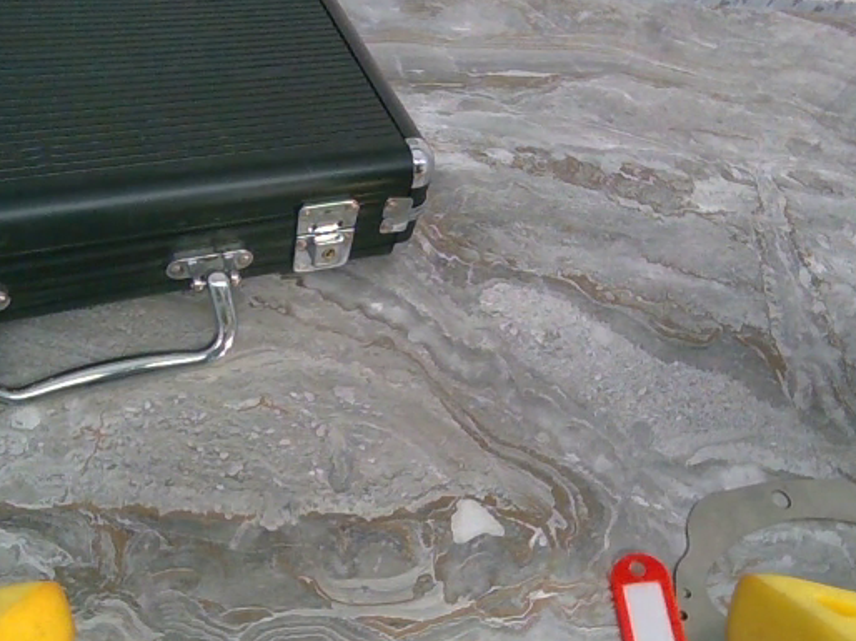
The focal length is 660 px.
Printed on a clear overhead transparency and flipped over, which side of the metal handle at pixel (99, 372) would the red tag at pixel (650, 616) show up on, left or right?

Left.

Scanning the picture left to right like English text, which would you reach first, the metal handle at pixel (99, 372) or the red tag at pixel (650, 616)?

The metal handle.

